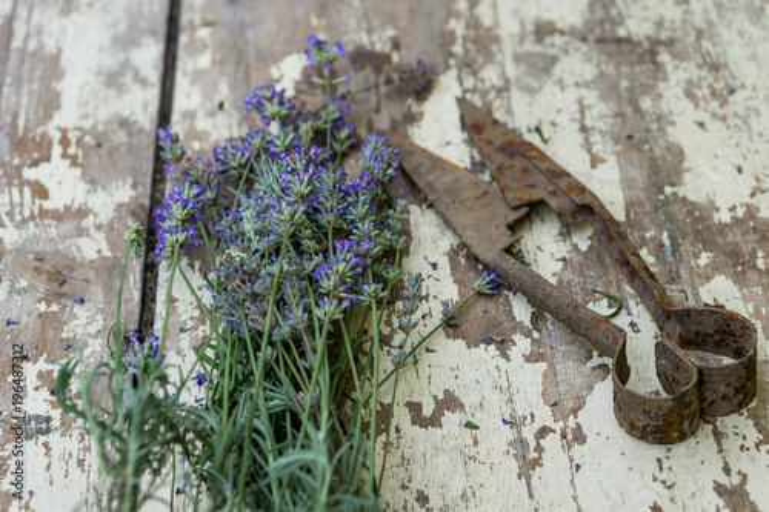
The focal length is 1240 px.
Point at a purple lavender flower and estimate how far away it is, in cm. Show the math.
Position in the image: (179, 220)
Edge pixels: (159, 262), (194, 185)
Span in pixels = sqrt((194 - 159)^2 + (262 - 185)^2) = 85 px
True span ≈ 4.5 cm
Depth = focal length * true span / span in pixels = 1240 * 4.5 / 85 = 65.6 cm
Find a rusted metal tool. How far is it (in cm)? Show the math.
Position in the image: (606, 337)
Edge pixels: (397, 140), (735, 411)
Span in pixels = sqrt((735 - 397)^2 + (411 - 140)^2) = 433 px
True span ≈ 22.6 cm
Depth = focal length * true span / span in pixels = 1240 * 22.6 / 433 = 64.7 cm
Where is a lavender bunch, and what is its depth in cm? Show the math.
Position in the image: (265, 312)
Edge pixels: (209, 502), (343, 49)
Span in pixels = sqrt((343 - 209)^2 + (502 - 49)^2) = 472 px
True span ≈ 23.5 cm
Depth = focal length * true span / span in pixels = 1240 * 23.5 / 472 = 61.7 cm
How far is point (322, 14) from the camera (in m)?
0.830
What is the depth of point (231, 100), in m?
0.782
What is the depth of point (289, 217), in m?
0.617
